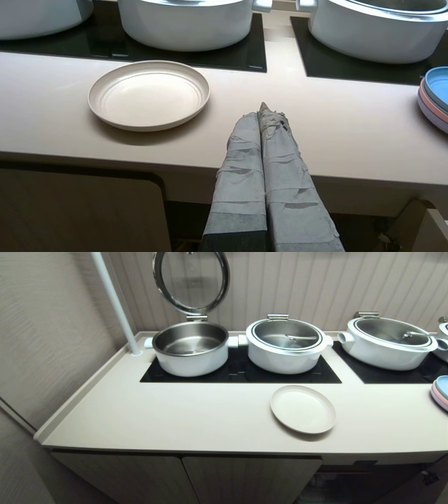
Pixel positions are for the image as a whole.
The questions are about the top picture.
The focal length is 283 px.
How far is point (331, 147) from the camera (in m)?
0.437
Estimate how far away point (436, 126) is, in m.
0.484
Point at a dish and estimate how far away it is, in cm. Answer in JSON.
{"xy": [149, 95], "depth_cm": 48.5}
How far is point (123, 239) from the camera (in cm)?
48.8
